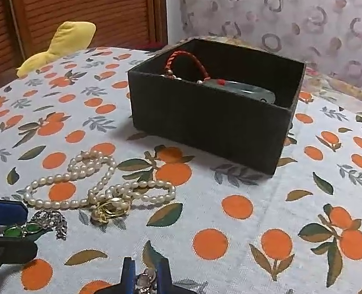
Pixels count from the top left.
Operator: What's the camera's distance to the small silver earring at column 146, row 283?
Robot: 0.128 m.
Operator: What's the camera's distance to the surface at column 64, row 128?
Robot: 0.250 m.
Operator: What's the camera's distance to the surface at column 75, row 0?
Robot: 0.869 m.
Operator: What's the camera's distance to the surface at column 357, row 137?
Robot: 0.256 m.
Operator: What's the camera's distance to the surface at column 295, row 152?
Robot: 0.225 m.
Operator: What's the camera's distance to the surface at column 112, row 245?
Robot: 0.148 m.
